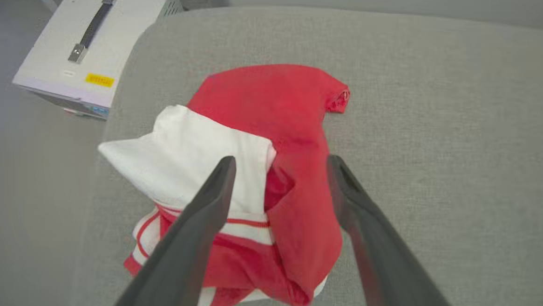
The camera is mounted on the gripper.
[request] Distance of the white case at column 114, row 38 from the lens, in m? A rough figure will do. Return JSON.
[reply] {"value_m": 0.48}
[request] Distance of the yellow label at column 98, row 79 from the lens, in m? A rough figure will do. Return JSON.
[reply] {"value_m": 0.46}
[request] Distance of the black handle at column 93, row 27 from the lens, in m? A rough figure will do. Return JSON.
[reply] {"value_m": 0.48}
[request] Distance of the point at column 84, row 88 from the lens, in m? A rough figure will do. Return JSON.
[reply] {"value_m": 0.45}
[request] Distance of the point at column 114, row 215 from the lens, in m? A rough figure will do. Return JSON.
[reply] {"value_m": 0.22}
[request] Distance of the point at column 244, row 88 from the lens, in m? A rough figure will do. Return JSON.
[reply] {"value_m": 0.18}
